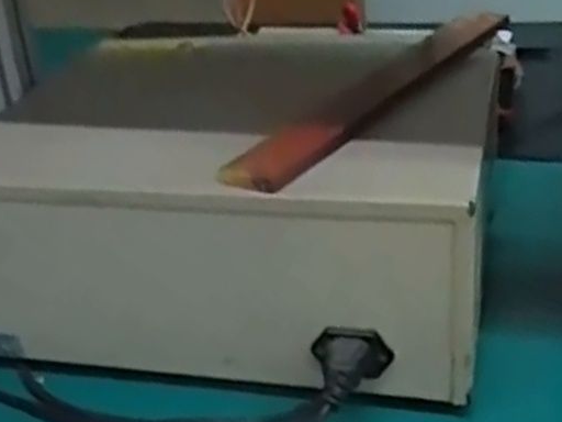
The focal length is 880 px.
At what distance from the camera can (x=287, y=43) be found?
0.650m

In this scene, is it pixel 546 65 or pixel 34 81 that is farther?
pixel 546 65

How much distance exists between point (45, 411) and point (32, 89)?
0.881ft

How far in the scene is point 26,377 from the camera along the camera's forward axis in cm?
56.0

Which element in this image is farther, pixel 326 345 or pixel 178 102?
pixel 178 102

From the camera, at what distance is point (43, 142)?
22.14 inches

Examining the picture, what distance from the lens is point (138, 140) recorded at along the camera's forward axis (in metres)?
0.584

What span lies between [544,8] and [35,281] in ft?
6.855

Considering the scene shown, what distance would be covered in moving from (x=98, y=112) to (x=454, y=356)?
0.312 metres

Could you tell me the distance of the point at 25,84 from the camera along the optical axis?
0.670 metres

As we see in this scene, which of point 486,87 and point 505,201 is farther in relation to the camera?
point 505,201

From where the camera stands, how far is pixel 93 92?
63.3 cm

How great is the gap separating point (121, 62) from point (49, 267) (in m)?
0.172

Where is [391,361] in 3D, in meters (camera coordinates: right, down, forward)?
(0.062, 0.084, 0.493)

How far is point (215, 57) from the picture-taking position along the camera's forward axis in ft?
2.148

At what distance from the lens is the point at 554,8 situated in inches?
92.96

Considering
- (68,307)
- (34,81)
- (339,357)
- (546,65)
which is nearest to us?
(339,357)

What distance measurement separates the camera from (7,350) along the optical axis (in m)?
0.557

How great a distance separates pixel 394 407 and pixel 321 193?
131 millimetres

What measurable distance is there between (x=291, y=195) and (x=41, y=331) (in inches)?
8.03

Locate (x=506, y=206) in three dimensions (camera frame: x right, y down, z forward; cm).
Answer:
(18.6, -0.4, 73.0)

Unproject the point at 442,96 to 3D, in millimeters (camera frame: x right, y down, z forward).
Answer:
(106, -75, 577)

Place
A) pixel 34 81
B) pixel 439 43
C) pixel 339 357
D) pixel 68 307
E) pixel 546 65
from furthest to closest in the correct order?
pixel 546 65, pixel 34 81, pixel 439 43, pixel 68 307, pixel 339 357
